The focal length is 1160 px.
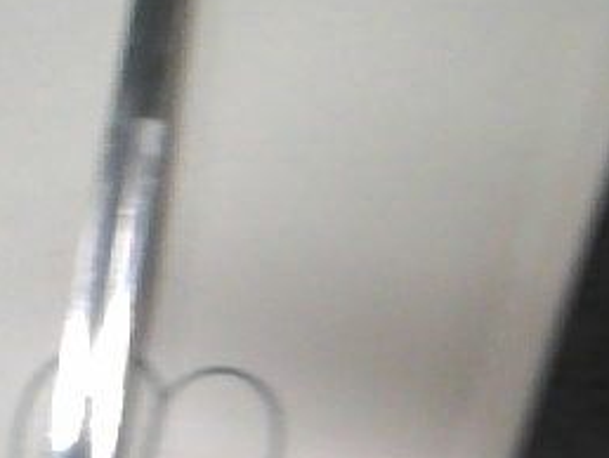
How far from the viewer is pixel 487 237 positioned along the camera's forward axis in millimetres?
200

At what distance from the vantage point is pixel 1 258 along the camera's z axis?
8.21 inches

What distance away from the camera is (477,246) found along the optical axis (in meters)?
0.20

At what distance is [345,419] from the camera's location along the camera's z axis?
206 millimetres

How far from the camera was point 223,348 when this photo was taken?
0.21m

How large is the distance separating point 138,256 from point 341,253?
0.04 metres

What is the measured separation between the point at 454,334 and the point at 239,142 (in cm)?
5.0

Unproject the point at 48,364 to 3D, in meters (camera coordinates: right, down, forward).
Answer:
(-0.046, 0.025, 0.210)

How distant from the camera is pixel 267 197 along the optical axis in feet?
0.67

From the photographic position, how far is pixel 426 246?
0.660ft

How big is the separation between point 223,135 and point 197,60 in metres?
0.01

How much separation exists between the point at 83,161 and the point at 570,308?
0.09 m

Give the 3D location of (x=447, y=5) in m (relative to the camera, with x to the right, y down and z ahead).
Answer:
(0.024, -0.037, 0.196)

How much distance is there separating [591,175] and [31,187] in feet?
0.32

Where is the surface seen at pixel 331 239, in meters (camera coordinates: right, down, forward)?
(0.005, 0.002, 0.203)

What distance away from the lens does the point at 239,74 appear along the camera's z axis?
0.20 meters

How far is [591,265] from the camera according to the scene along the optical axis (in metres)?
0.20

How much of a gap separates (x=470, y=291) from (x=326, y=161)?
34 millimetres
